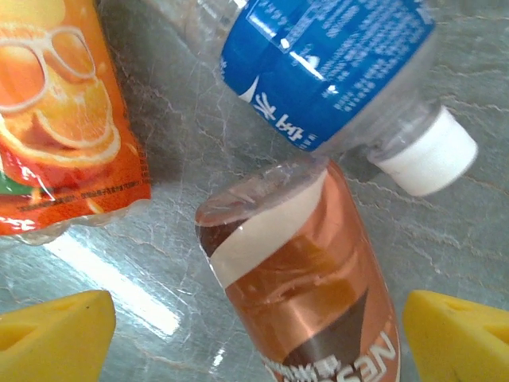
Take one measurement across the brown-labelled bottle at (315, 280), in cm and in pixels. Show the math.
Physical size ≈ 5.2 cm
Edges: (237, 312), (375, 257)
Size in pixels = sqrt((375 - 237)^2 + (312 - 257)^2) = 149 px
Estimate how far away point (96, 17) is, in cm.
11.7
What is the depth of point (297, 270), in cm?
9.2
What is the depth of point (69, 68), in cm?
10.0
